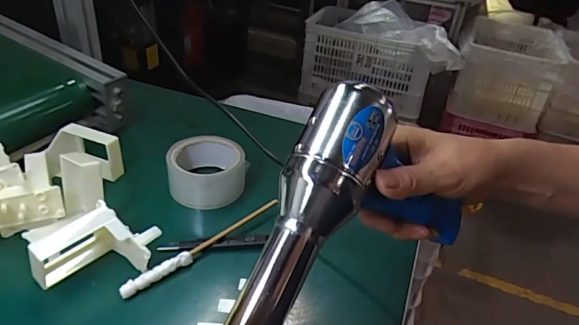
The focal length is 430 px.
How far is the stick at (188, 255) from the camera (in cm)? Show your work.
Endpoints: (118, 291), (275, 203)
True size ≈ 18.7 cm
Size in pixels = √((275 − 118)² + (291 − 203)²) = 180 px
Depth = focal length × true size / size in pixels = 430 × 18.7 / 180 = 44.7 cm
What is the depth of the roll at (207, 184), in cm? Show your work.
Endpoints: (166, 164), (249, 164)
True size ≈ 10.3 cm
Size in pixels = 249 − 166 = 83 px
Depth = focal length × true size / size in pixels = 430 × 10.3 / 83 = 53.4 cm
